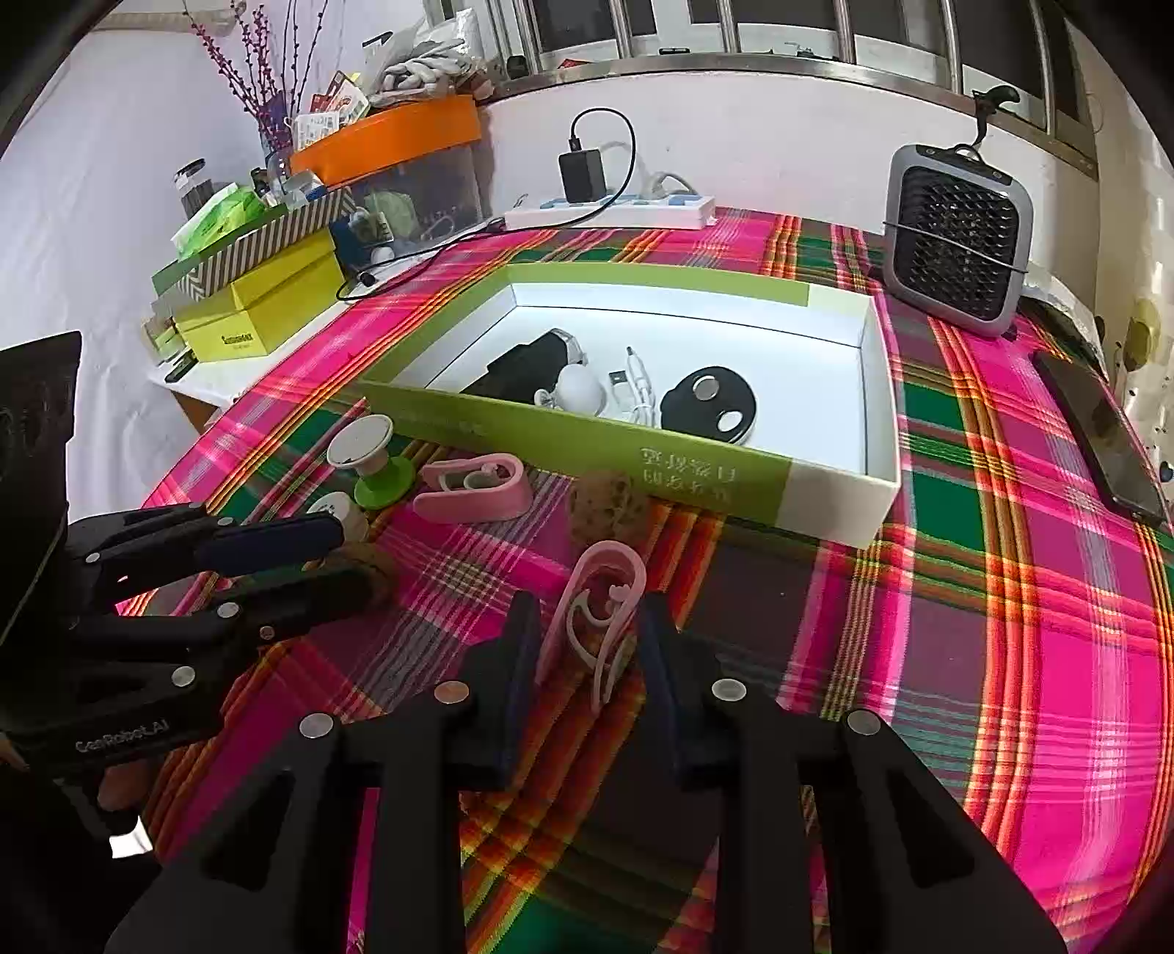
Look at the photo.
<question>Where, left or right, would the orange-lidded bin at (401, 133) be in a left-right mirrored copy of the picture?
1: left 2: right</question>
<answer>2</answer>
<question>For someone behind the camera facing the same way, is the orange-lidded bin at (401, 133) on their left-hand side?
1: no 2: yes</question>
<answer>2</answer>
